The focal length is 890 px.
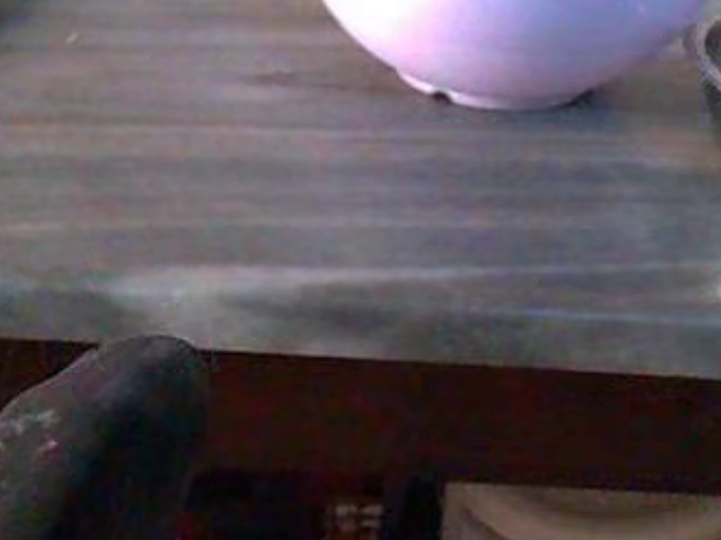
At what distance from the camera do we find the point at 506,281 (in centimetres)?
21.5

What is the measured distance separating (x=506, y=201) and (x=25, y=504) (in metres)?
0.199

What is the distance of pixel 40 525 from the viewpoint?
0.065 metres

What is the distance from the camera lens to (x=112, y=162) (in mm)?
262

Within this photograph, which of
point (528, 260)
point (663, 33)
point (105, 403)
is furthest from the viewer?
point (663, 33)

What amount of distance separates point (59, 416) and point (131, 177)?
0.617ft

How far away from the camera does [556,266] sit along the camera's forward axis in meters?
0.221

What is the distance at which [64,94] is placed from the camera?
298mm

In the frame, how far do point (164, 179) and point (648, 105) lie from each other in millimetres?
167

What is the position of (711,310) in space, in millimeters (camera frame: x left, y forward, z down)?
(-87, 210, 10)

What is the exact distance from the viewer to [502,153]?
0.900 feet

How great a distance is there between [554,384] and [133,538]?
0.163 metres

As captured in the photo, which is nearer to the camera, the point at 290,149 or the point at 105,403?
the point at 105,403

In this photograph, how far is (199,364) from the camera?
10.5 centimetres

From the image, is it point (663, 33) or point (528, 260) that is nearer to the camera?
point (528, 260)

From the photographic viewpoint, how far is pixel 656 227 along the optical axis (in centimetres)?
23.9

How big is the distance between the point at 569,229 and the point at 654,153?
0.198 feet

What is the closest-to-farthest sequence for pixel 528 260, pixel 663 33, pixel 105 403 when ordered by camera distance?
pixel 105 403 < pixel 528 260 < pixel 663 33

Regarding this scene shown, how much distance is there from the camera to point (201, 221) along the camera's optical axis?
0.238m

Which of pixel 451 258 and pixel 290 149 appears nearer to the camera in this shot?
pixel 451 258

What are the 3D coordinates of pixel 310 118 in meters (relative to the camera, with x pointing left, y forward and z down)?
(0.016, 0.292, -0.049)

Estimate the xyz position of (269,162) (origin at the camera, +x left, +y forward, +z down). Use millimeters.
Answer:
(26, 265, -31)

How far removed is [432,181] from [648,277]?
0.230ft
